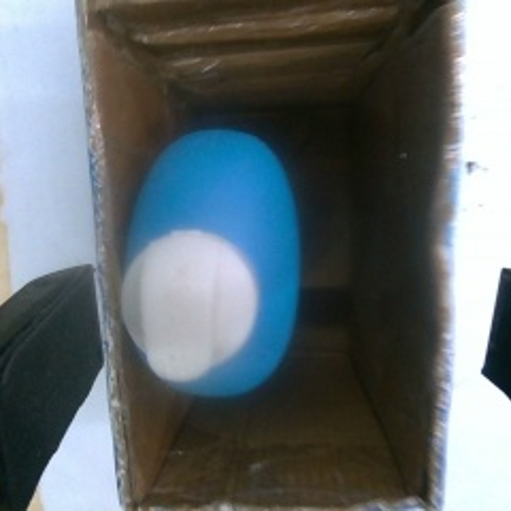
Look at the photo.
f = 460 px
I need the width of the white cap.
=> 3cm
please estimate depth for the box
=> 21cm
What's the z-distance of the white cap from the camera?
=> 10cm
